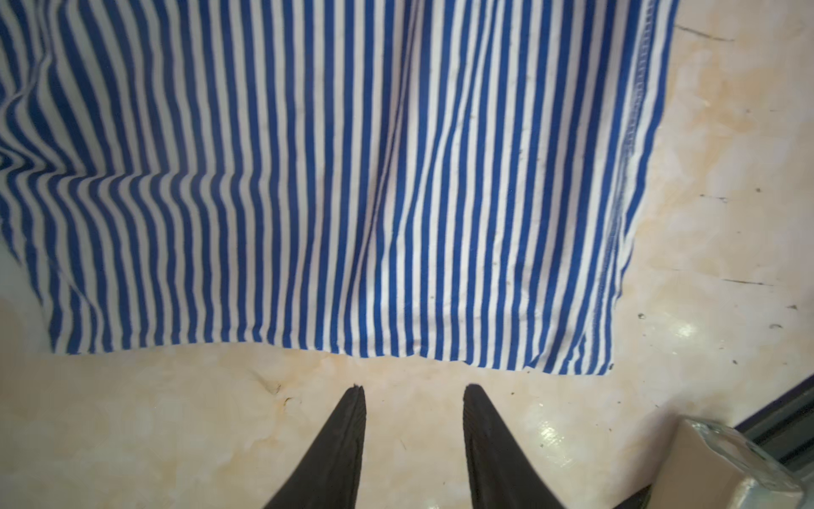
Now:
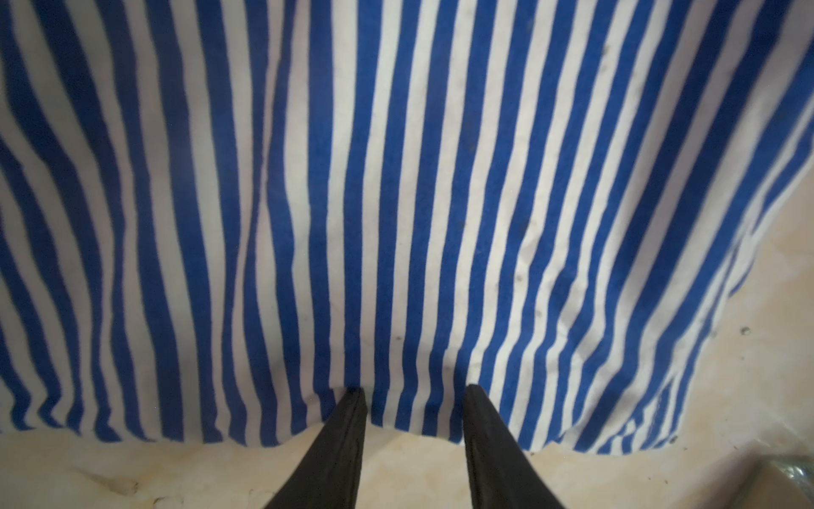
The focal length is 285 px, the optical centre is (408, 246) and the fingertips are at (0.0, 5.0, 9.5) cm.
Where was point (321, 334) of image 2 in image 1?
[393, 299]
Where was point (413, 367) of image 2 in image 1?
[441, 317]
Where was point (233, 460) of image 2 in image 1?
[334, 376]
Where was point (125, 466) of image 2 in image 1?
[277, 373]
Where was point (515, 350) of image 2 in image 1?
[498, 306]
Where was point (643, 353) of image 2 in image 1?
[574, 305]
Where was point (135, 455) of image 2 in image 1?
[284, 366]
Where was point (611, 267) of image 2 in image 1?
[551, 257]
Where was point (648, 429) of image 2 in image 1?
[589, 357]
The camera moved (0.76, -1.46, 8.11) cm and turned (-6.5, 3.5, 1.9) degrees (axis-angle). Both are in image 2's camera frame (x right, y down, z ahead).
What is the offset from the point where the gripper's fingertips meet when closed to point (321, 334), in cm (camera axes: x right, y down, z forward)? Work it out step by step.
In image 1: (393, 299)
Lens distortion: small
Without the rotation = (393, 299) rotated by (6.5, -3.5, -1.9) degrees = (377, 267)
Disparity in y = 267 - 334 = -67 px
Pixels from centre = 267 - 246 = 21 px
Depth = (focal length × move down - pixels from centre × move ahead) / disparity = (285 × (-1.46) - 21 × 8.11) / (-67) = (-416.1 - 170.31) / (-67) = -586.41 / (-67) = 8.8 cm
Right of the camera = (x - centre x) × depth / focal length = (321 - 408) × 8.8 / 285 = -2.7 cm
Down from the camera = (y - centre y) × depth / focal length = (334 - 246) × 8.8 / 285 = 2.7 cm
Offset = (right, down, depth) - fingertips = (-2.7, 2.7, 8.8) - (0.0, 5.0, 9.5) = (-2.7, -2.3, -0.7) cm
Would closing now pinch that exact spot? no
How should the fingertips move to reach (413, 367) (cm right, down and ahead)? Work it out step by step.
In image 1: (441, 317)
Lens distortion: small
Without the rotation = (441, 317) rotated by (6.5, -3.5, -1.9) degrees = (425, 282)
Disparity in y = 282 - 367 = -85 px
Pixels from centre = 282 - 246 = 36 px
Depth = (focal length × move down - pixels from centre × move ahead) / disparity = (285 × (-1.46) - 36 × 8.11) / (-85) = (-416.1 - 291.96) / (-85) = -708.06 / (-85) = 8.3 cm
Right of the camera ≈ 0.1 cm
Down from the camera ≈ 3.3 cm
Offset = (right, down, depth) - fingertips = (0.1, 3.3, 8.3) - (0.0, 5.0, 9.5) = (0.1, -1.7, -1.2) cm
Would closing now pinch that exact spot? no
